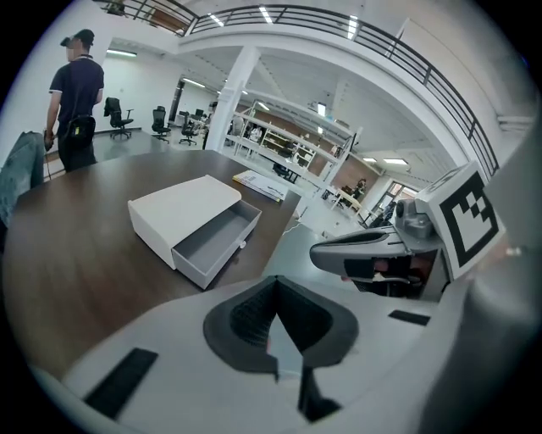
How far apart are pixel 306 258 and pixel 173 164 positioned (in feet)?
5.36

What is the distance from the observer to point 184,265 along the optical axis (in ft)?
0.59

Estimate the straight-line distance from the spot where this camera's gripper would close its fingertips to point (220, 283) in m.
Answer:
0.18

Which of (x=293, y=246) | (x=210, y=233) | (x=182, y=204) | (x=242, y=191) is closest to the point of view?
(x=182, y=204)

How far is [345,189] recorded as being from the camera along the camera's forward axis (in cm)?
494.9

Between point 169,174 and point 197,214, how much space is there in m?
0.37

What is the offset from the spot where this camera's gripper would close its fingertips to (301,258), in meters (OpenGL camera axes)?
(0.341, -0.520, -1.413)

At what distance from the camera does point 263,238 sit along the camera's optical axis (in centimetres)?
38.5

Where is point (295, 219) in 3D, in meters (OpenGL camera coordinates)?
(0.395, -0.123, -2.263)

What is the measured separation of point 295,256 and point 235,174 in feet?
3.99

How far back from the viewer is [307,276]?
1.34 metres

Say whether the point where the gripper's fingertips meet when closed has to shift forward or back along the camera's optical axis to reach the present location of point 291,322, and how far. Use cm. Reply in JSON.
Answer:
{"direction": "back", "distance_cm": 2.9}

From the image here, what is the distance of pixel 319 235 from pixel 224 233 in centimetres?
216.8

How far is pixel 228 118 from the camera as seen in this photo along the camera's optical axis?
186.5 cm

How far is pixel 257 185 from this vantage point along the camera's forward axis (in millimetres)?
639

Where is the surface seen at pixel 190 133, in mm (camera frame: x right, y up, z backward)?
(-2960, 2874, -3687)

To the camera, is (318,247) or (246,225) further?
(246,225)

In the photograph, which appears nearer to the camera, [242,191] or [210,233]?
[210,233]

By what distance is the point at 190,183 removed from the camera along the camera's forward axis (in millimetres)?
310

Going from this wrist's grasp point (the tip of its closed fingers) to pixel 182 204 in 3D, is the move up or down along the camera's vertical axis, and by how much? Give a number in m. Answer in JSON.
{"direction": "up", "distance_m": 0.072}

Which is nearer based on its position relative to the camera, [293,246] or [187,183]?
[187,183]

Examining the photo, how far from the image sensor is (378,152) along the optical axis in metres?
3.54

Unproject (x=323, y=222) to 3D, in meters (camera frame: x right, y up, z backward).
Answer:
(1.274, -0.240, -3.124)

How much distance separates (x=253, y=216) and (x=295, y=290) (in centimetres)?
32.5

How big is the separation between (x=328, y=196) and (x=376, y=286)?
5709 millimetres

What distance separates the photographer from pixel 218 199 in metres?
0.32

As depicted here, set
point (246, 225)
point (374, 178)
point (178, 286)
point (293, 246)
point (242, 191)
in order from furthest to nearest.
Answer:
point (374, 178), point (293, 246), point (242, 191), point (246, 225), point (178, 286)
